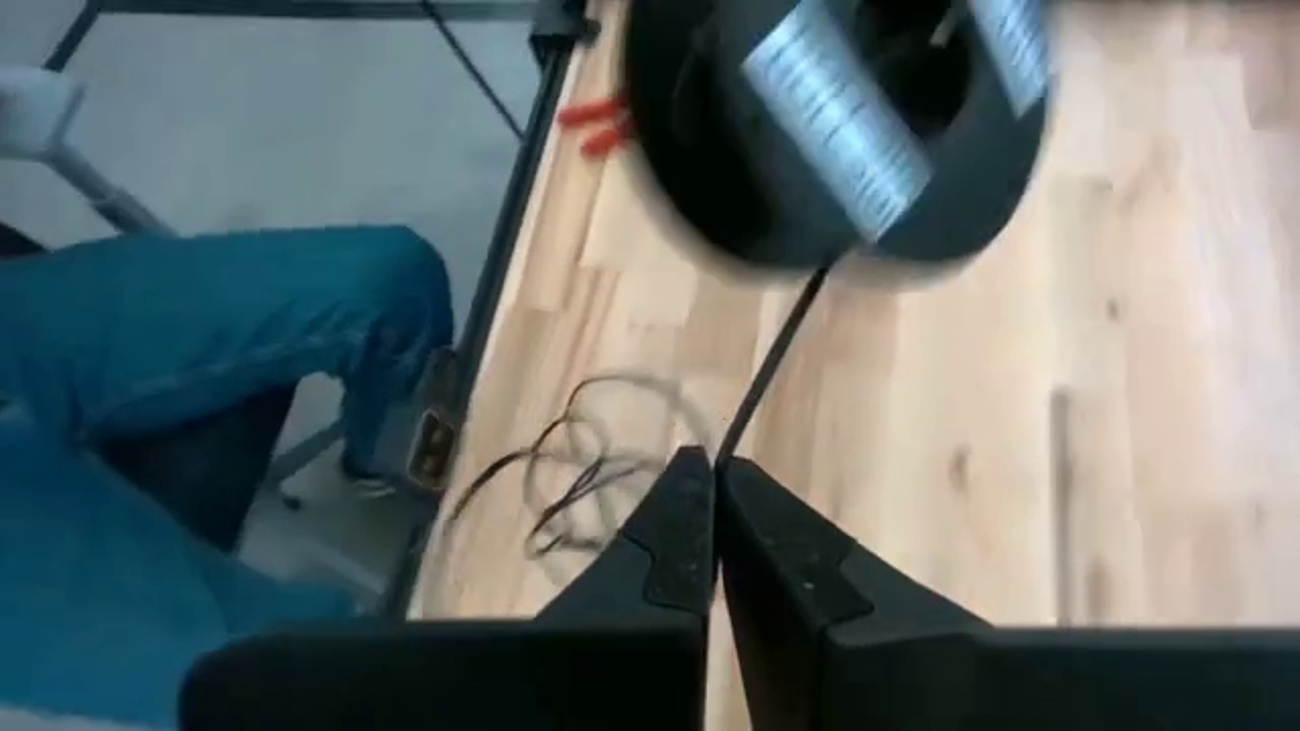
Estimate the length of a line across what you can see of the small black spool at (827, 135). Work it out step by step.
Actual span ≈ 6.9 cm
Endpoints: (638, 135), (1041, 135)
Span in the image = 1041 - 638 = 403 px
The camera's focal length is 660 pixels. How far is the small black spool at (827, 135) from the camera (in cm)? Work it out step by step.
Depth = focal length * actual span / span in the image = 660 * 6.9 / 403 = 11.3 cm
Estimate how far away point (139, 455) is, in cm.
73.0
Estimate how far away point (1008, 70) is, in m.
0.108
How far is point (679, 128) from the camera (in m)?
0.107
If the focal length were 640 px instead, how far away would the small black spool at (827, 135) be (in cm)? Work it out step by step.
Depth = focal length * actual span / span in the image = 640 * 6.9 / 403 = 11.0 cm
